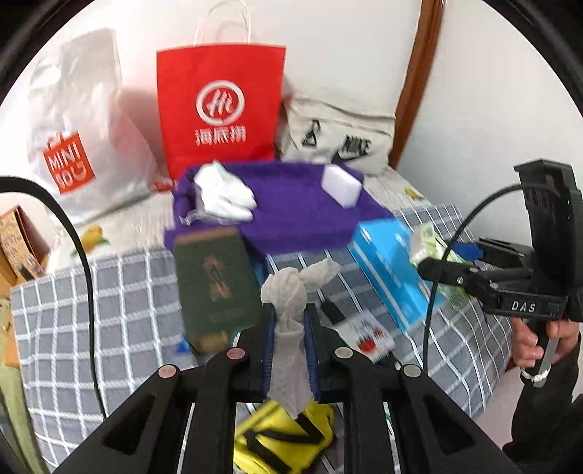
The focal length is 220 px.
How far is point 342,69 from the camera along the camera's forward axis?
17.78 inches

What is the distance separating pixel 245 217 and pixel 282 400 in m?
0.27

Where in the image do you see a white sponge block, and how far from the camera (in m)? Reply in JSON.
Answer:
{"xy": [340, 187], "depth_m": 0.398}

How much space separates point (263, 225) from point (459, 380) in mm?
376

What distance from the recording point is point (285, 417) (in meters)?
0.16

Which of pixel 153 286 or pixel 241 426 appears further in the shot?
pixel 153 286

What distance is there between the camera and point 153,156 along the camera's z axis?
1.169 ft

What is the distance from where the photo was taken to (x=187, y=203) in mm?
310

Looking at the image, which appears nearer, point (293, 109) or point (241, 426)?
point (241, 426)

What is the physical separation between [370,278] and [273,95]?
0.36 meters

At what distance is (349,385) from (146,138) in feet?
1.92

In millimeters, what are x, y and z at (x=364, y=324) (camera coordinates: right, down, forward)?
(96, 88, 257)

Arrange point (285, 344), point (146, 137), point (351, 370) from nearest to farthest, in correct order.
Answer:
point (351, 370) → point (285, 344) → point (146, 137)

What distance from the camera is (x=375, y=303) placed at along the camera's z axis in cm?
28.7

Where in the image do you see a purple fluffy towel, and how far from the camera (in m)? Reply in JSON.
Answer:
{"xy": [291, 204], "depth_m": 0.393}

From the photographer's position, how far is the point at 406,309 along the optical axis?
243mm

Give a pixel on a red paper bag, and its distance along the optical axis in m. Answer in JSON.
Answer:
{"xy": [218, 106], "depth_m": 0.320}

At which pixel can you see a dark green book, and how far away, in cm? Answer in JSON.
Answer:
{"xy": [215, 284], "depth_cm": 20.0}

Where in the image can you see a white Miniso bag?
[73,127]

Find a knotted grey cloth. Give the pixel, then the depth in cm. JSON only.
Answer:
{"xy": [287, 291], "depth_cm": 12.1}

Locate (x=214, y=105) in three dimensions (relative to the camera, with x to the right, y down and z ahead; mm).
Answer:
(-129, -261, 316)

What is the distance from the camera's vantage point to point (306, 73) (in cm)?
43.9

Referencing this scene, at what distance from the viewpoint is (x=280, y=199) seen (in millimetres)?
397
